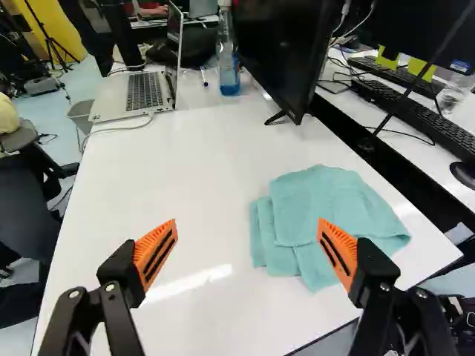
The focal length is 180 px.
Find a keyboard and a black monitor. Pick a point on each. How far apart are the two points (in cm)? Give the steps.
Keyboard: at (144, 93), depth: about 56.7 cm
Black monitor: at (283, 35), depth: about 37.5 cm
Offset across the image: about 40.5 cm
Depth offset = 56.7 - 37.5 = 19.2 cm
Total distance = sqrt(offset across the image^2 + depth offset^2) = sqrt(40.5^2 + 19.2^2) = 44.8 cm
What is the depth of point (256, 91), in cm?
61.0
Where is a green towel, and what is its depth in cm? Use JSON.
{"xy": [334, 194], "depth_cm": 27.9}
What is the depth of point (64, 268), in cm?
24.4
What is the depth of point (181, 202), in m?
0.318
